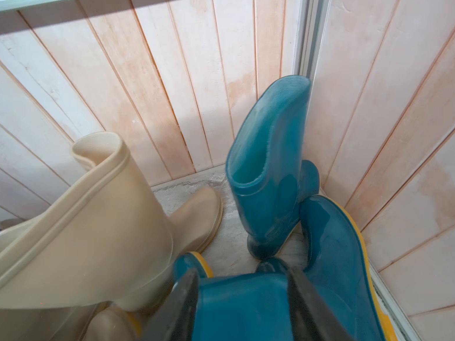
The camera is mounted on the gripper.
What is the distance between the camera and the beige boot @ column 98, row 249? A rough figure will do.
189 mm.
For alignment with the beige boot @ column 98, row 249, would you move the gripper left or right?
Left.
